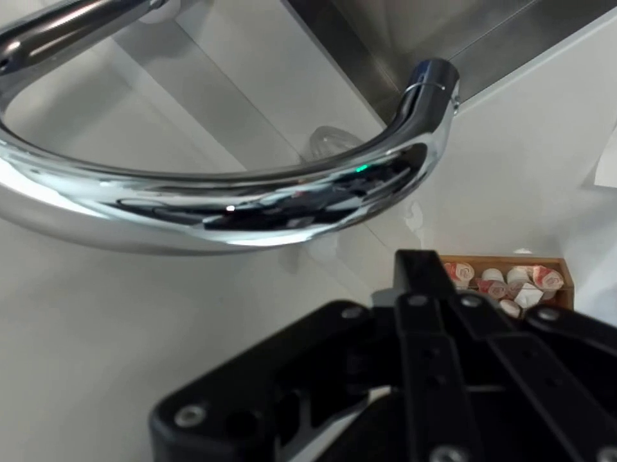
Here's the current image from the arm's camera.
the surface at (37, 412) distance to camera (mm): 293
more distant of the surface at (531, 346) / the surface at (184, 329): surface at (184, 329)
the surface at (285, 280) depth (from camera) (mm): 504
camera range gap the surface at (77, 396) over the surface at (4, 198) (mm): 152
distance from camera to the surface at (608, 152) (mm): 490
true distance the surface at (608, 152) to the surface at (37, 412) (mm): 558
